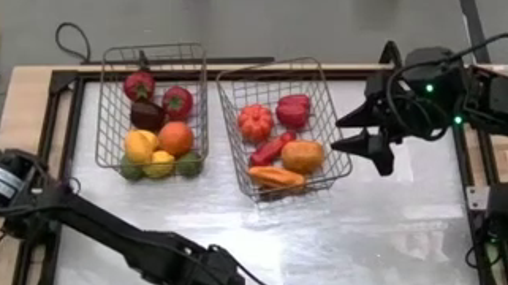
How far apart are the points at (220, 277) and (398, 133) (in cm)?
34.7
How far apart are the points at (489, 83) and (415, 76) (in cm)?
11.0
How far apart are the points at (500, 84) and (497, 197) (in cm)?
32.0
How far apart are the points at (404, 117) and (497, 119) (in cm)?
12.7
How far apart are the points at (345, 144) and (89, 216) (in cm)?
38.8
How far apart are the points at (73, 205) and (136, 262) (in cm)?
12.3
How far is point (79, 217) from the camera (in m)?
0.68
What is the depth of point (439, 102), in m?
0.68
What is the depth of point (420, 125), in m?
0.73
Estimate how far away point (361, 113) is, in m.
0.82
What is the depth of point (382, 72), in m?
0.73
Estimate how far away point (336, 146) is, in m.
0.79
